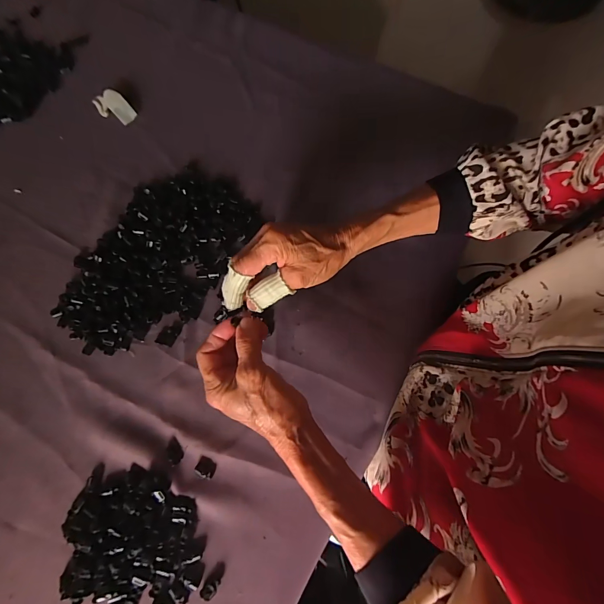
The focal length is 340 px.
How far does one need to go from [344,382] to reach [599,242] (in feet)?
0.859

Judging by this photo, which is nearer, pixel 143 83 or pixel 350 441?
pixel 350 441

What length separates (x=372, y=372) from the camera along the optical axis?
0.405 m

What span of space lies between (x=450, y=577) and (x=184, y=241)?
0.419 m

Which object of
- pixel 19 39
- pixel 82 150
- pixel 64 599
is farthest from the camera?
pixel 19 39

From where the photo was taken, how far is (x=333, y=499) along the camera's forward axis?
0.271m

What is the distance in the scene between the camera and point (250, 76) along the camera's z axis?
522 mm

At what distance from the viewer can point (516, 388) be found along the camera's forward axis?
0.280m

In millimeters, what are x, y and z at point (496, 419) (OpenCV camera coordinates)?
(158, 95, 278)

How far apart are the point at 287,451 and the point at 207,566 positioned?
7.05 inches

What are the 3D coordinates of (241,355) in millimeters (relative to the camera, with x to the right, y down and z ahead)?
(-52, 46, 295)

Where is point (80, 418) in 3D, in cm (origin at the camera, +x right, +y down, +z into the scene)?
(-25.1, 13.2, 38.8)

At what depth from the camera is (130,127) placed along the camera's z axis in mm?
499

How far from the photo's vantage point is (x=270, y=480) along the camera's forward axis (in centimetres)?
36.7

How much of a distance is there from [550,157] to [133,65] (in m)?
0.582

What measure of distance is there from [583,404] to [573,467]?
3.7cm

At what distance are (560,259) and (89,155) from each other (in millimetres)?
576

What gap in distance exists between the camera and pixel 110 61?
0.526 meters

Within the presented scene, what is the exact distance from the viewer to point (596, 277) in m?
0.247

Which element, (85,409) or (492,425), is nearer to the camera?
(492,425)

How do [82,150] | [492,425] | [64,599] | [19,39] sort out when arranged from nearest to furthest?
[492,425]
[64,599]
[82,150]
[19,39]

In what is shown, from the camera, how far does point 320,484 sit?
27.4 centimetres

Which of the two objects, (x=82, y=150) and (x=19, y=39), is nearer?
(x=82, y=150)
